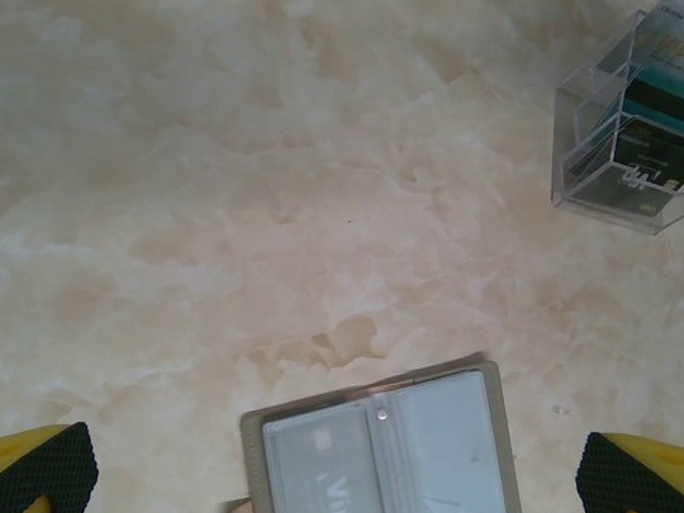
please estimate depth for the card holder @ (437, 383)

The camera sees the card holder @ (437, 383) at a depth of 29.0 centimeters.

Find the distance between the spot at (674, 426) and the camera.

From the look of it, the spot at (674, 426) is 36.7 centimeters from the camera.

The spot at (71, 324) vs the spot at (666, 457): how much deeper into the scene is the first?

The additional distance from the camera to the spot at (71, 324), beyond the spot at (666, 457), is 15.1 centimeters.

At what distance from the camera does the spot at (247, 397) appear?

Seen from the camera, the spot at (247, 397) lies at a depth of 25.5 centimeters.

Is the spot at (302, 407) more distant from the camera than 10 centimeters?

Yes

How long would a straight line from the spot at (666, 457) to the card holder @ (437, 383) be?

The card holder @ (437, 383) lies at a distance from the spot at (666, 457) of about 21.6 centimeters.

